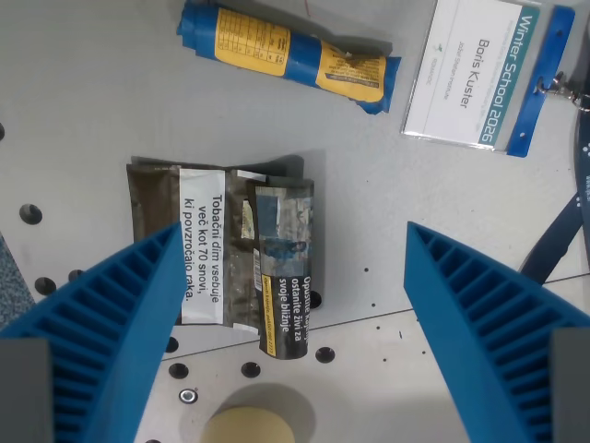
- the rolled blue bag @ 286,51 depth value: 37 centimeters
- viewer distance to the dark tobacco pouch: 47 centimeters
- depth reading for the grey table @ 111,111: 42 centimeters
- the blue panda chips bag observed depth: No blue panda chips bag in this image
